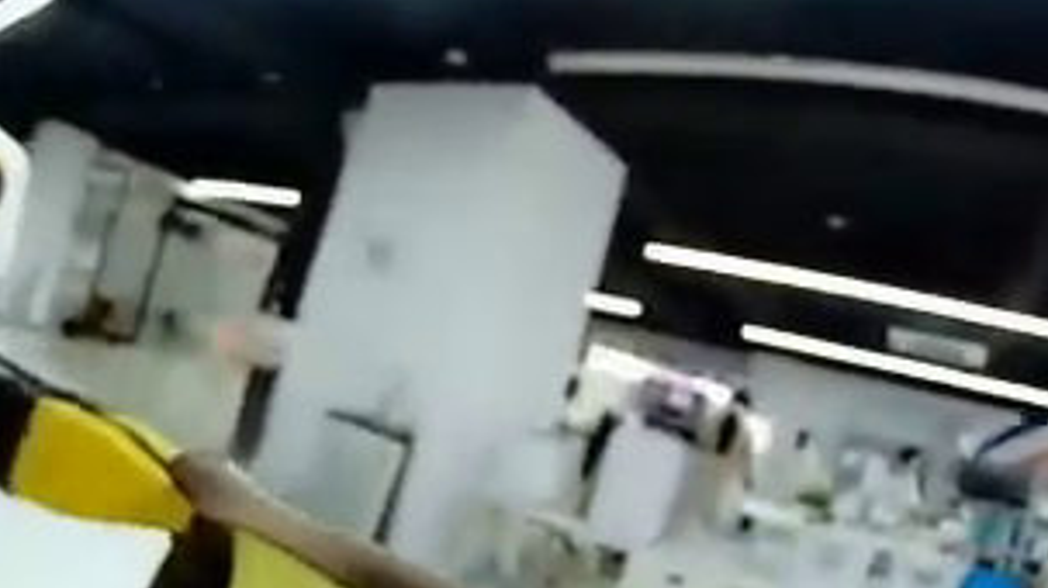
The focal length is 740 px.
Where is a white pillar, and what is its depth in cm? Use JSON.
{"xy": [472, 209], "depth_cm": 338.4}
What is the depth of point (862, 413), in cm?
557.7
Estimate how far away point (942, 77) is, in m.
2.371
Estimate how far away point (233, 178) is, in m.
5.357
